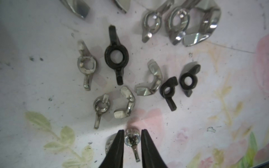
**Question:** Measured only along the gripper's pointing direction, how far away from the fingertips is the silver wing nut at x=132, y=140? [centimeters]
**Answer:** 0.6 centimeters.

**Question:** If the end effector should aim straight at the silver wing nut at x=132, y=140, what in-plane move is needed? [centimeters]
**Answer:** Left 0.1 centimeters and down 1.8 centimeters.

